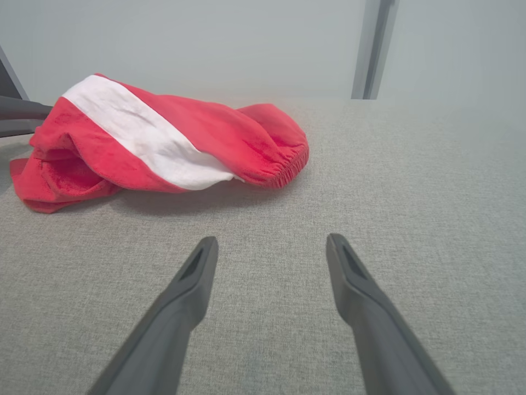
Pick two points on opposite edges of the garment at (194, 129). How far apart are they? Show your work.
Physical span ~ 21.0 cm
Endpoints: (34, 148), (292, 119)
Span in the image = sqrt((292 - 34)**2 + (148 - 119)**2) = 260 px
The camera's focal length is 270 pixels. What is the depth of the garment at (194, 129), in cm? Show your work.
Depth = focal length * physical span / span in the image = 270 * 21.0 / 260 = 21.8 cm
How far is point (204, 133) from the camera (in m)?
0.208
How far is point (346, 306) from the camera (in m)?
0.081
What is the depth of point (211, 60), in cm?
67.5
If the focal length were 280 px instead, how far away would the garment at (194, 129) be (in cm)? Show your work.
Depth = focal length * physical span / span in the image = 280 * 21.0 / 260 = 22.6 cm
